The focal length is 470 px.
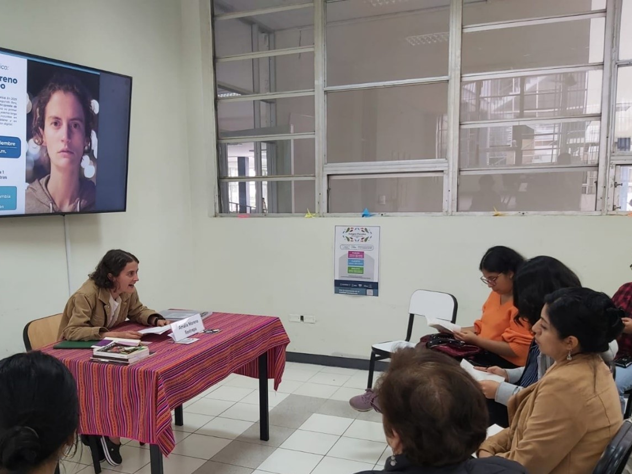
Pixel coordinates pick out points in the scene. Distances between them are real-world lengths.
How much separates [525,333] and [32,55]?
312 centimetres

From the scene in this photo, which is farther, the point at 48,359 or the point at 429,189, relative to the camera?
the point at 429,189

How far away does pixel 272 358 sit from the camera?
9.59ft

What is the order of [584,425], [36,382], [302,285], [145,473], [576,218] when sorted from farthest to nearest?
[302,285] > [576,218] > [145,473] > [584,425] > [36,382]

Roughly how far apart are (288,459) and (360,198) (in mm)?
2214

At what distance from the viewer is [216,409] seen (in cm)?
328

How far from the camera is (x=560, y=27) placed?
140 inches

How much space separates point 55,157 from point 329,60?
93.1 inches

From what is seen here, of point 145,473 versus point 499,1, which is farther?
point 499,1

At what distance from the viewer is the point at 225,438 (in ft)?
9.38

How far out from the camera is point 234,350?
2430mm

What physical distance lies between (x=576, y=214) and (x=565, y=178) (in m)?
0.29

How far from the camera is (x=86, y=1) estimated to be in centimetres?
329

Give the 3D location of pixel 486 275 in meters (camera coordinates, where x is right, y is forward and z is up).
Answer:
(0.91, 2.58, -0.21)

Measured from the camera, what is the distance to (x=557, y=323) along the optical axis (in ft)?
4.85

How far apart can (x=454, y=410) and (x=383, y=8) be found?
372cm

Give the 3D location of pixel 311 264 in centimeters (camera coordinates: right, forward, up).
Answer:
(-4, 409, -24)

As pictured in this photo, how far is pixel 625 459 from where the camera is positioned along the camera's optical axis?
126 cm

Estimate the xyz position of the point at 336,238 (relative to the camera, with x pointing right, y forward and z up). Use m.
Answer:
(0.17, 3.99, -0.01)

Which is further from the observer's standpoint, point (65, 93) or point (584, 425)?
point (65, 93)

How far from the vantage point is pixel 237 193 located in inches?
176

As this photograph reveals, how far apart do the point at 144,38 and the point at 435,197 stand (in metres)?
2.74

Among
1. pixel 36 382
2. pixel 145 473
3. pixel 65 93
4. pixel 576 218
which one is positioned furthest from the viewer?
pixel 576 218
